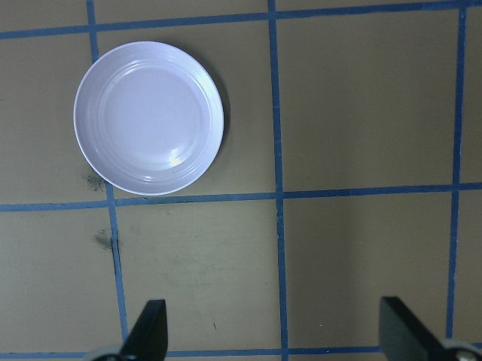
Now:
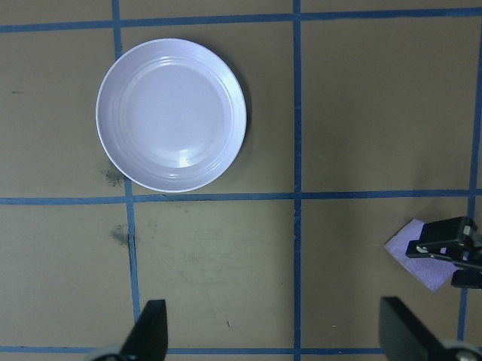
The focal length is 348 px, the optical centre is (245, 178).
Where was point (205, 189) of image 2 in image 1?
[186, 191]
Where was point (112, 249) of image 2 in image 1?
[96, 253]
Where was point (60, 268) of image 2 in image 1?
[45, 273]
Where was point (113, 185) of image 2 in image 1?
[94, 189]
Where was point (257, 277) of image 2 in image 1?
[242, 278]
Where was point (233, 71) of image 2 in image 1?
[208, 71]
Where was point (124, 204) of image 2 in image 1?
[106, 209]
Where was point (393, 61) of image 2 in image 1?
[370, 57]
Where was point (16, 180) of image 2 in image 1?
out of view
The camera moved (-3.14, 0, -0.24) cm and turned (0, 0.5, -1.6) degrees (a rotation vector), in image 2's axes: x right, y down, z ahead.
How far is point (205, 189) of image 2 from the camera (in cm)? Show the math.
Same point in image 1: (186, 191)
Lens distortion: small
With the camera's turn undone = (186, 191) rotated by (0, -0.5, 1.6) degrees = (183, 189)
Parallax in x = 183 − 205 = -22 px
Pixels from centre = 183 − 245 = -62 px
Depth = (focal length × move right − pixels from centre × move ahead) / parallax = (348 × (-3.14) − (-62) × (-0.24)) / (-22) = (-1092.72 − 14.88) / (-22) = -1107.6 / (-22) = 50.3 cm
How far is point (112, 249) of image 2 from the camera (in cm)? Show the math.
Same point in image 1: (96, 253)
Lens distortion: small
With the camera's turn undone = (96, 253) rotated by (0, -0.5, 1.6) degrees = (90, 249)
Parallax in x = 90 − 112 = -22 px
Pixels from centre = 90 − 245 = -155 px
Depth = (focal length × move right − pixels from centre × move ahead) / parallax = (348 × (-3.14) − (-155) × (-0.24)) / (-22) = (-1092.72 − 37.2) / (-22) = -1129.92 / (-22) = 51.4 cm
